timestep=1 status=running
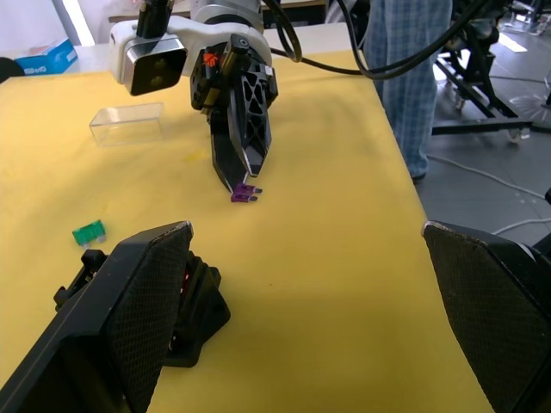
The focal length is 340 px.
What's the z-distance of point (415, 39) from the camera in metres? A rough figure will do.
0.94 m.
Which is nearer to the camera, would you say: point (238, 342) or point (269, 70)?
Point (238, 342).
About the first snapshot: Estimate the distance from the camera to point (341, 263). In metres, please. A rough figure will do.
0.19 m.
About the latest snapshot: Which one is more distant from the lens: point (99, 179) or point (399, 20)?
Point (399, 20).
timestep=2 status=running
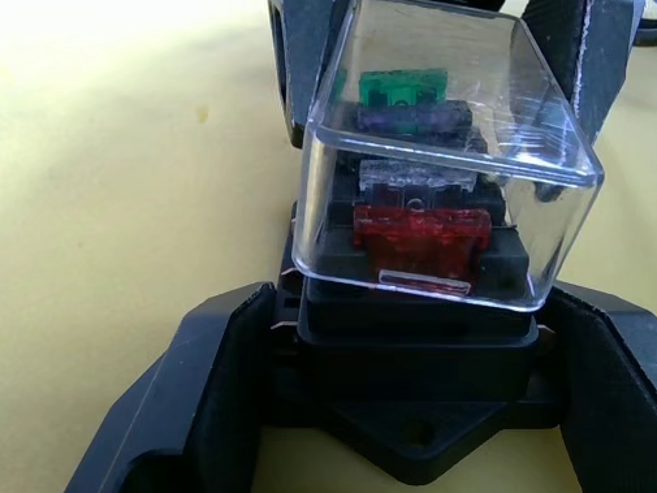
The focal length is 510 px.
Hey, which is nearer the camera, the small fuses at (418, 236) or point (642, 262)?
The small fuses at (418, 236).
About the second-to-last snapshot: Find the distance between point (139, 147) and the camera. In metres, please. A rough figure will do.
0.31 m.
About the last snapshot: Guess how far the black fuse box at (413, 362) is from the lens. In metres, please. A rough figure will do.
0.08 m.
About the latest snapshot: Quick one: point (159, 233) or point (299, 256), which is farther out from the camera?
Point (159, 233).
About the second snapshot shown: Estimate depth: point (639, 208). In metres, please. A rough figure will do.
0.14 m.
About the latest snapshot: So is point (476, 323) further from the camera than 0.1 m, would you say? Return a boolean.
False
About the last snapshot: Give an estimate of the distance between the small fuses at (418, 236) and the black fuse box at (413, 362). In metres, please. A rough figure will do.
0.02 m.
